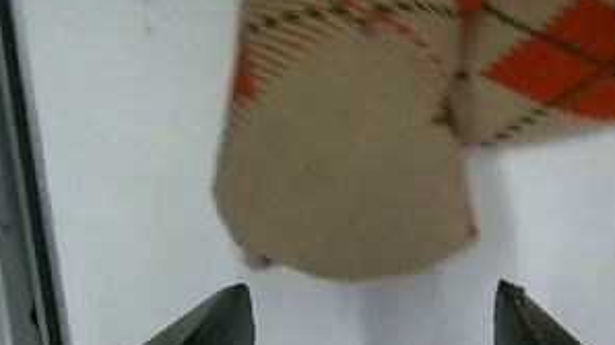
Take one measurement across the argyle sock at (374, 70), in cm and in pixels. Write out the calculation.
Real size ≈ 4.4 cm
Endpoints: (237, 55), (452, 79)
Size in pixels = √((452 − 237)² + (79 − 55)²) = 216 px
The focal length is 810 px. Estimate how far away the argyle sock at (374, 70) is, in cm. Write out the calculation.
Depth = focal length × real size ÷ size in pixels = 810 × 4.4 ÷ 216 = 16.5 cm
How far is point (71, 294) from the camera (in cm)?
22.6
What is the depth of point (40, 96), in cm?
21.4
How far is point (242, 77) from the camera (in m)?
0.16
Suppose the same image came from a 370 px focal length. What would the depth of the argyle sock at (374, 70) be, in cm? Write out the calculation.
Depth = focal length × real size ÷ size in pixels = 370 × 4.4 ÷ 216 = 7.5 cm
